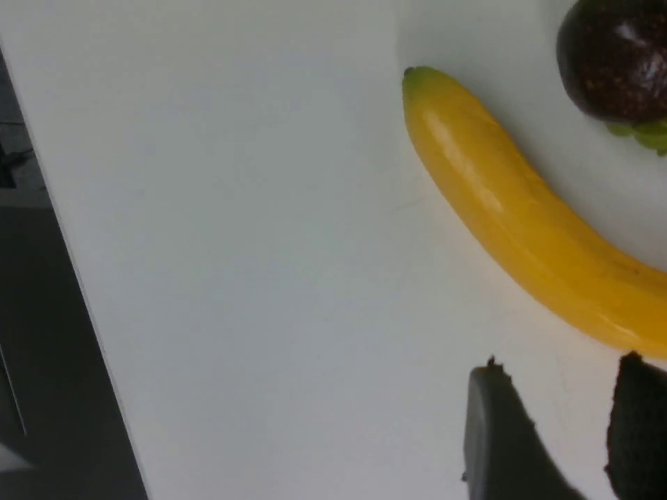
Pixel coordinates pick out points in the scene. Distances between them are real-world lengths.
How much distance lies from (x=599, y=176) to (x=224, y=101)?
176 mm

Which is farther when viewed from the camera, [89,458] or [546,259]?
[89,458]

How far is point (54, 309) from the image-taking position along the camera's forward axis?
53.1 centimetres

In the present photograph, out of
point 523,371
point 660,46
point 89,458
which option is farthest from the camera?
point 89,458

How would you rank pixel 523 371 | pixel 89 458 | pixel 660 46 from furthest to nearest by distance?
1. pixel 89 458
2. pixel 523 371
3. pixel 660 46

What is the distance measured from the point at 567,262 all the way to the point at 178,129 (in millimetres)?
180

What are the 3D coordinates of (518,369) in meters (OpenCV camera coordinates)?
(0.080, 0.052, 0.275)

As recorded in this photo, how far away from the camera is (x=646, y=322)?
0.24 meters

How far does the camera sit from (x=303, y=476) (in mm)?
265

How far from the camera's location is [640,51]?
9.64 inches

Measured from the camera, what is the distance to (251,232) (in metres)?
0.28

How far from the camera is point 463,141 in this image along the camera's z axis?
0.858 feet

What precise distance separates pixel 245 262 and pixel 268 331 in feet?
0.11

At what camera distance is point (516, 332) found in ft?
0.91

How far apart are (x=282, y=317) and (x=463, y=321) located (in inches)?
3.15

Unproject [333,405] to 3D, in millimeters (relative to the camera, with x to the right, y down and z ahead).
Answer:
(0, 67, 271)

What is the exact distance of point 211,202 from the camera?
28.8 cm

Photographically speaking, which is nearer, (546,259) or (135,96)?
(546,259)

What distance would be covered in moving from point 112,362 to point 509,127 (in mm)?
208

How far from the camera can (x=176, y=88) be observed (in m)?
0.30

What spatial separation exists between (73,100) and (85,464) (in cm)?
32.3

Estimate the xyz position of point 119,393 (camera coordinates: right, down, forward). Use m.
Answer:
(-0.093, 0.062, 0.270)

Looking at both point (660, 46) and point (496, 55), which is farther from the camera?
point (496, 55)
